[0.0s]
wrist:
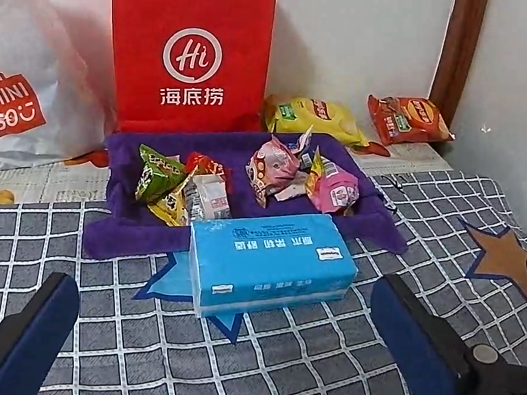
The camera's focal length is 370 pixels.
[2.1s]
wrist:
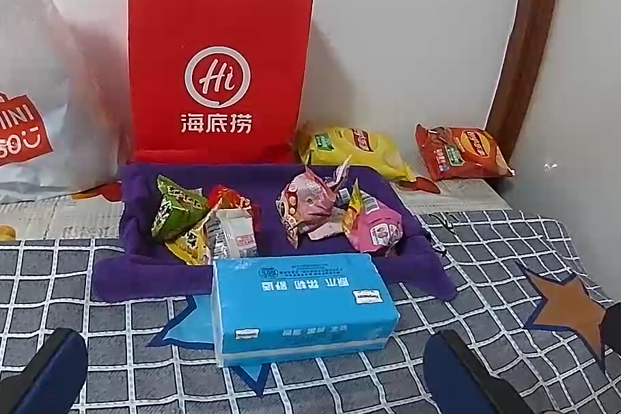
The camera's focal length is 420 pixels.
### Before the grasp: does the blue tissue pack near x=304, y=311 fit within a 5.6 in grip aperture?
yes

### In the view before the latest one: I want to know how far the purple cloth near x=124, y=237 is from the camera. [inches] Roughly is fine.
Roughly 15 in from the viewpoint.

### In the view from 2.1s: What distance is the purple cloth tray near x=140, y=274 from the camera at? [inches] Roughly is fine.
Close to 15 in.

